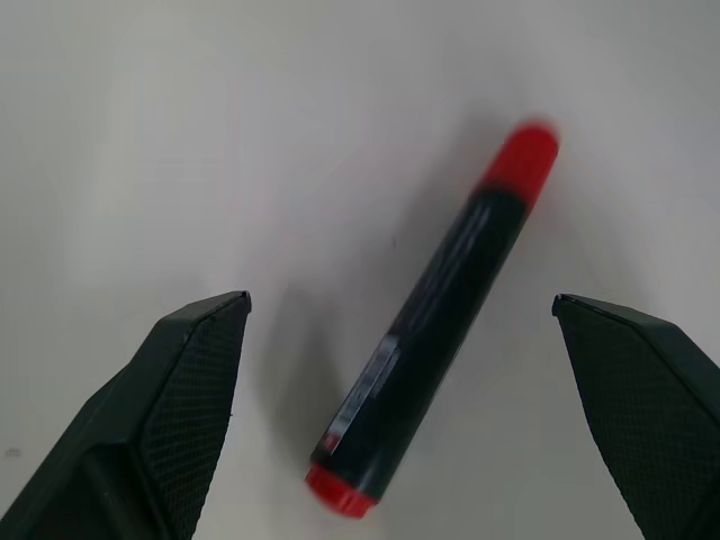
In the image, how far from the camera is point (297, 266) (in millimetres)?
124

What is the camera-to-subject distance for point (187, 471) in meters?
0.067

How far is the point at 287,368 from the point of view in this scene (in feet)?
0.375

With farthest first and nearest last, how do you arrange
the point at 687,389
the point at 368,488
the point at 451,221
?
1. the point at 451,221
2. the point at 368,488
3. the point at 687,389

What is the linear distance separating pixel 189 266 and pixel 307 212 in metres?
0.036

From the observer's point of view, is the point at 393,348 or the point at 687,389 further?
the point at 393,348

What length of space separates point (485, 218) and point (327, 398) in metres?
0.063

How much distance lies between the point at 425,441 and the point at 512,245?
2.24 inches

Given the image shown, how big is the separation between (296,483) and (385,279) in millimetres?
57

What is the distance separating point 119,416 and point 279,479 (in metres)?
0.060

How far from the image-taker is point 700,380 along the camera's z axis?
6.2 cm

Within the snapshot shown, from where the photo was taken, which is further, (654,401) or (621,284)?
(621,284)

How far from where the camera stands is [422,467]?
0.108 meters

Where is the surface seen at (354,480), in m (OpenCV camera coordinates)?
(0.000, 0.046, 0.096)

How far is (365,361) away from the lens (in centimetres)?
11.8

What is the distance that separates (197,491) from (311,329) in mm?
54

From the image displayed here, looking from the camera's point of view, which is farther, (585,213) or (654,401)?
(585,213)

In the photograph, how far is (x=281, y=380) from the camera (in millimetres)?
113

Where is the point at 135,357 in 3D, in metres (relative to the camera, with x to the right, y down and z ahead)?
(-0.033, 0.013, 0.066)

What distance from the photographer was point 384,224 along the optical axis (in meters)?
0.132

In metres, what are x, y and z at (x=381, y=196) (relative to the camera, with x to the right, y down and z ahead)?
(0.008, -0.022, 0.135)

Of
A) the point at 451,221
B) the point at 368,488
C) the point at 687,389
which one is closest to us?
the point at 687,389

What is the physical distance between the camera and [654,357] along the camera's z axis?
6.8 centimetres
